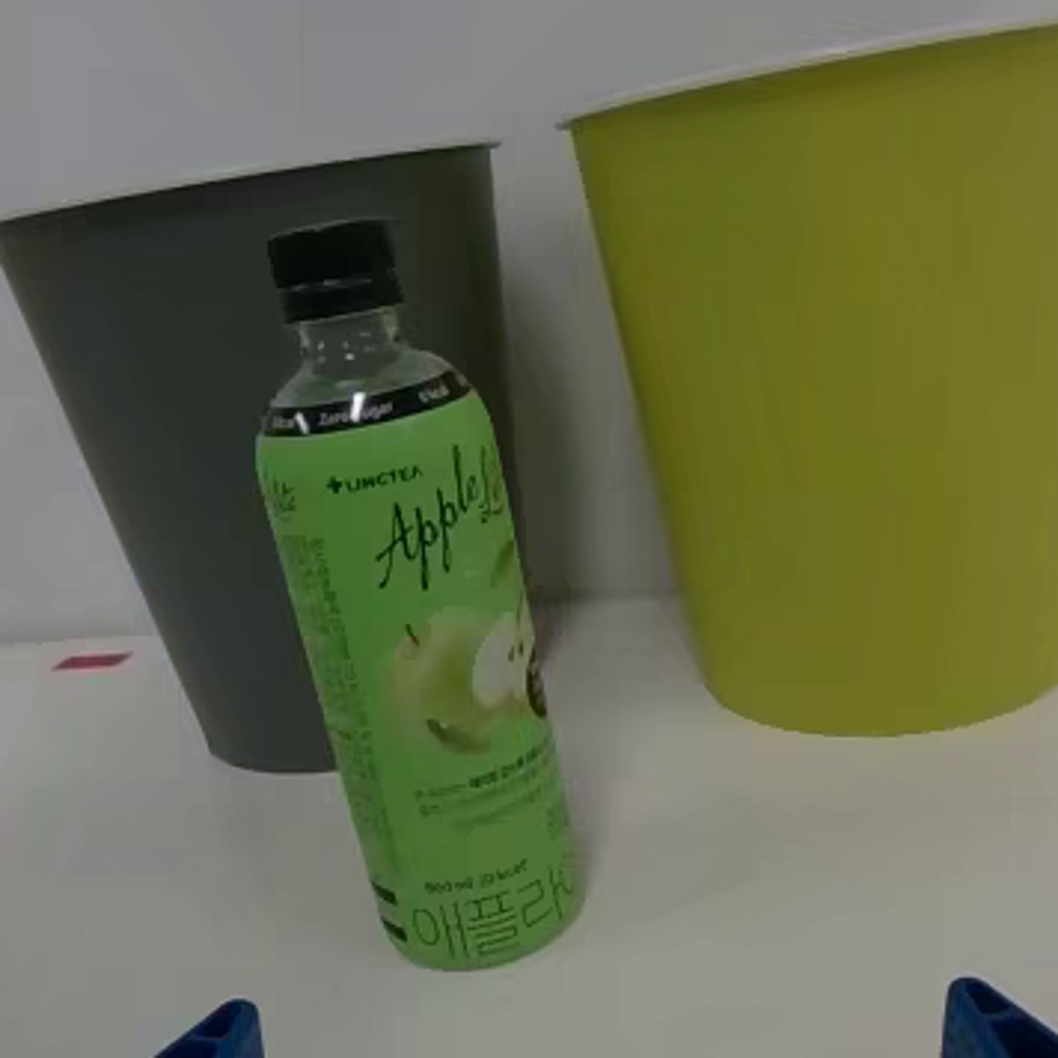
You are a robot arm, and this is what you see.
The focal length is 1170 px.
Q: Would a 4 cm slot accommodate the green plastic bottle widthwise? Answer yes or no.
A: no
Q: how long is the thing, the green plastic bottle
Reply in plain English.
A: Taking its longest dimension, the green plastic bottle measures about 20.7 cm.
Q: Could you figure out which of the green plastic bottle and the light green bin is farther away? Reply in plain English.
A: From the camera's viewpoint, the farther of the green plastic bottle and the light green bin is the light green bin.
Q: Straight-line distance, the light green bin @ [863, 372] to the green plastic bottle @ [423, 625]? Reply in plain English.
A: A straight line from the light green bin to the green plastic bottle would be 17.5 cm long.
